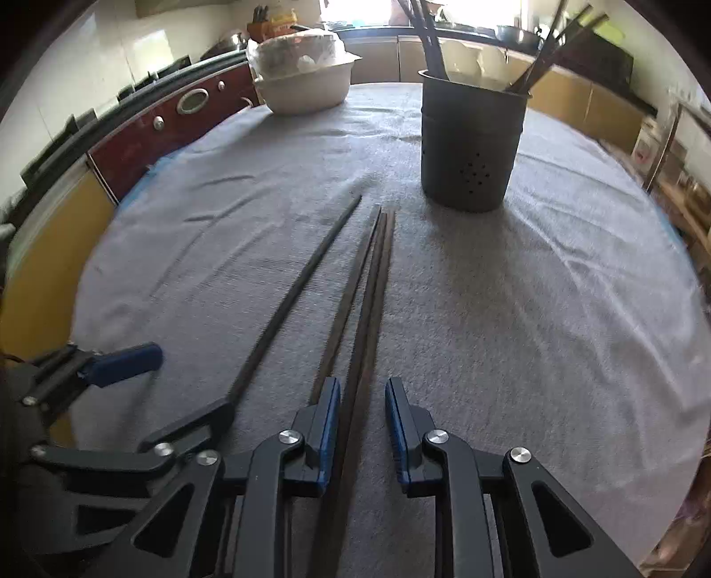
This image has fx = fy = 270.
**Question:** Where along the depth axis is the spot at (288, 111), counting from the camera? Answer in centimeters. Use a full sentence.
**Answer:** Relative to the camera, the spot at (288, 111) sits at a depth of 36.4 cm.

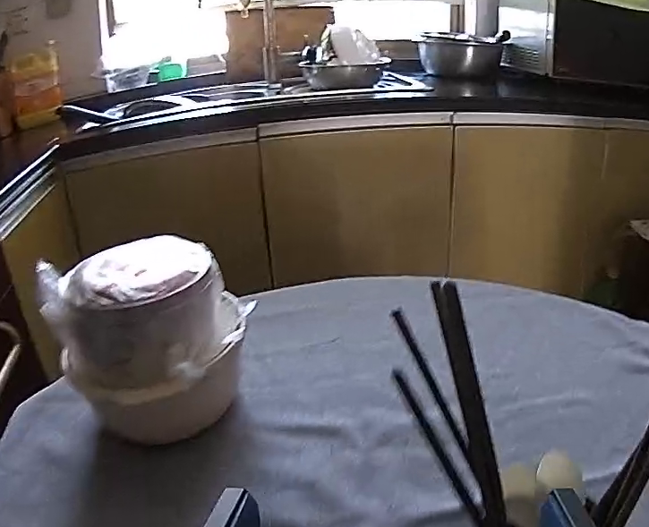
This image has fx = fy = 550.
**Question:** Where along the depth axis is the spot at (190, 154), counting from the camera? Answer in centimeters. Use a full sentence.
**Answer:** Relative to the camera, the spot at (190, 154) sits at a depth of 112.5 cm.

